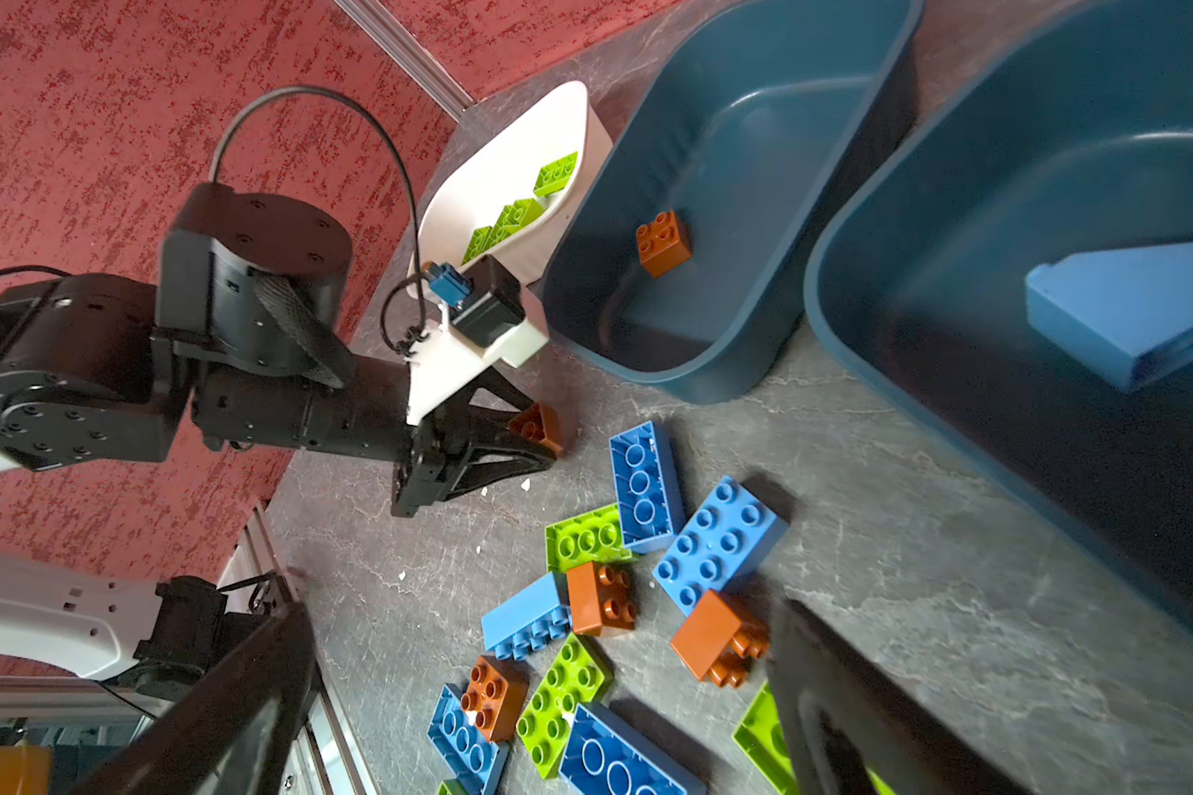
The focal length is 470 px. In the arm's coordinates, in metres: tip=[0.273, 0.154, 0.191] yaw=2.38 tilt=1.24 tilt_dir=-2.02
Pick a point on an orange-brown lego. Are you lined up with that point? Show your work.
Orange-brown lego: at (720, 636)
Going straight down, the gripper lands at: (806, 689)
Error right in the image: about -0.020 m
Error up in the image: about 0.018 m
Image right, in the arm's axes = (cos(yaw), sin(yaw)) = (cos(2.38), sin(2.38)) = (-0.724, 0.690)
Image up, in the arm's axes = (-sin(yaw), cos(yaw)) = (-0.690, -0.724)
Move = error right * image right + error up * image up = -0.020 * (-0.724, 0.690) + 0.018 * (-0.690, -0.724) = (0.002, -0.027) m
Target = tip + move = (0.273, 0.154) + (0.002, -0.027) = (0.275, 0.127) m
Length of the move = sqrt(0.002^2 + (-0.027)^2) = 0.027 m
Lined up (within 0.02 m)? 0.027 >= 0.02, so no
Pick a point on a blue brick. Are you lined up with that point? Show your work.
Blue brick: at (734, 529)
Going straight down, the gripper lands at: (806, 689)
Error right in the image: about -0.006 m
Error up in the image: about 0.062 m
Image right, in the arm's axes = (cos(yaw), sin(yaw)) = (cos(2.38), sin(2.38)) = (-0.724, 0.690)
Image up, in the arm's axes = (-sin(yaw), cos(yaw)) = (-0.690, -0.724)
Move = error right * image right + error up * image up = -0.006 * (-0.724, 0.690) + 0.062 * (-0.690, -0.724) = (-0.038, -0.049) m
Target = tip + move = (0.273, 0.154) + (-0.038, -0.049) = (0.235, 0.105) m
Length of the move = sqrt((-0.038)^2 + (-0.049)^2) = 0.062 m
Lined up (within 0.02 m)? 0.062 >= 0.02, so no
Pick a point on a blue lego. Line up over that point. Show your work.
Blue lego: at (530, 619)
Going straight down, the gripper lands at: (806, 689)
Error right in the image: about -0.131 m
Error up in the image: about 0.039 m
Image right, in the arm's axes = (cos(yaw), sin(yaw)) = (cos(2.38), sin(2.38)) = (-0.724, 0.690)
Image up, in the arm's axes = (-sin(yaw), cos(yaw)) = (-0.690, -0.724)
Move = error right * image right + error up * image up = -0.131 * (-0.724, 0.690) + 0.039 * (-0.690, -0.724) = (0.068, -0.119) m
Target = tip + move = (0.273, 0.154) + (0.068, -0.119) = (0.341, 0.035) m
Length of the move = sqrt(0.068^2 + (-0.119)^2) = 0.137 m
Lined up to begin with (within 0.02 m)? 0.137 >= 0.02, so no
